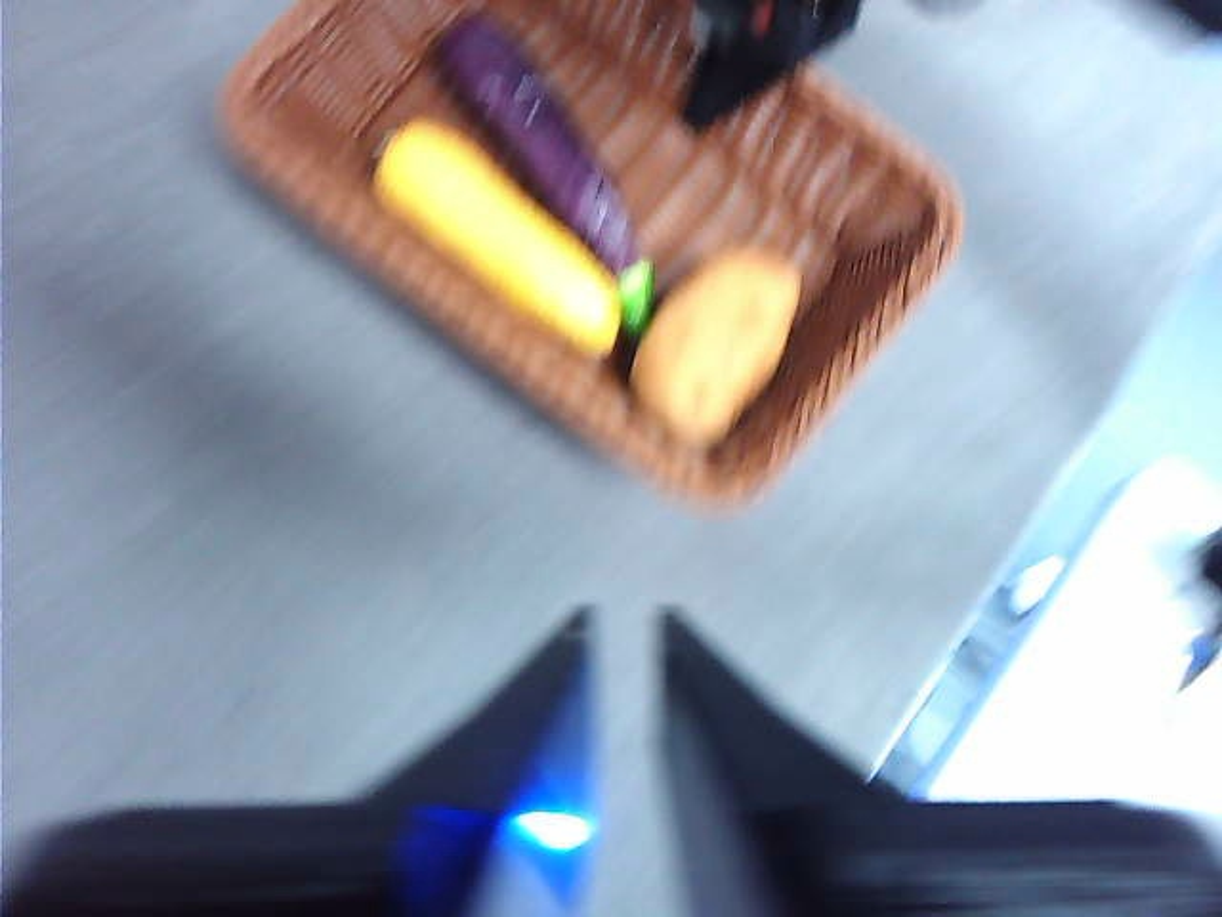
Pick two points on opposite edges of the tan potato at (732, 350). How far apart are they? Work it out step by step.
Physical size ≈ 7.2 cm
Endpoints: (665, 300), (770, 379)
Size in the image = √((770 − 665)² + (379 − 300)²) = 131 px
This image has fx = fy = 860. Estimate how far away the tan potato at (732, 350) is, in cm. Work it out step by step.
Distance = focal length × physical size ÷ size in the image = 860 × 7.2 ÷ 131 = 47.3 cm
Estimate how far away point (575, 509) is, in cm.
46.5
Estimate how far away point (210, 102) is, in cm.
51.2
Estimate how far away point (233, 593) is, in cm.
41.7
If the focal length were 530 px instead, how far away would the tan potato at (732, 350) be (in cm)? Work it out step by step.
Distance = focal length × physical size ÷ size in the image = 530 × 7.2 ÷ 131 = 29.1 cm
